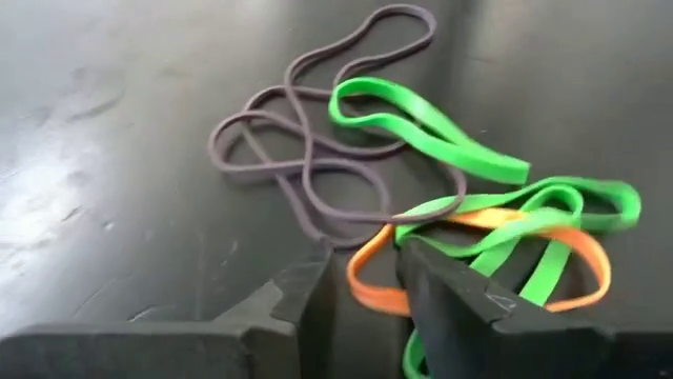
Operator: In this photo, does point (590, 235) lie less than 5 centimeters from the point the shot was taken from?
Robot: No
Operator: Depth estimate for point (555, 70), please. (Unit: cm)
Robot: About 14 centimeters
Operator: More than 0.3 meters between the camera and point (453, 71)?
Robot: No
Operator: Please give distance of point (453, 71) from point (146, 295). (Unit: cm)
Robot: About 14 centimeters
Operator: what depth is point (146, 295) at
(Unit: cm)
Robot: About 11 centimeters
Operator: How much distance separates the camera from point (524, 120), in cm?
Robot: About 13 centimeters
